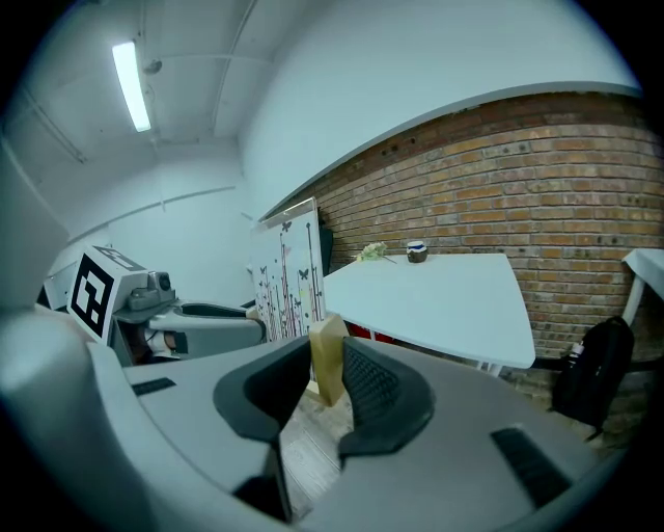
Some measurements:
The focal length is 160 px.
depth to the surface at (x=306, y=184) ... 1.35 m
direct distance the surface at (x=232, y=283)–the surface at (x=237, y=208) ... 1.29 m
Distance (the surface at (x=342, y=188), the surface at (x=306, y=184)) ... 0.39 m
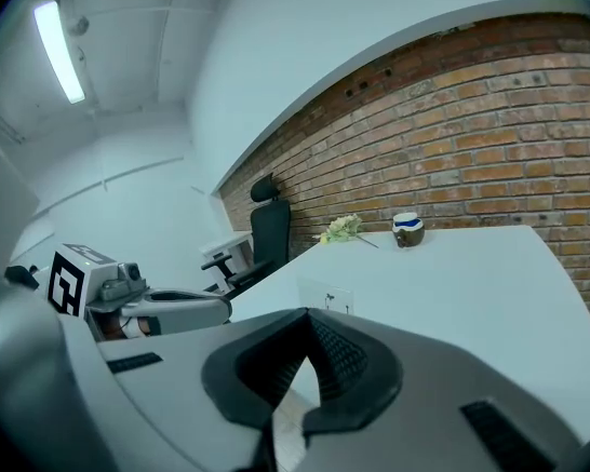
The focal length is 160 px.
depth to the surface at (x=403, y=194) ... 0.58 m
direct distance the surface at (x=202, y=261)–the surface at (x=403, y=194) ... 2.65 m
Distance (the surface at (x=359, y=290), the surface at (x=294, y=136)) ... 0.94 m
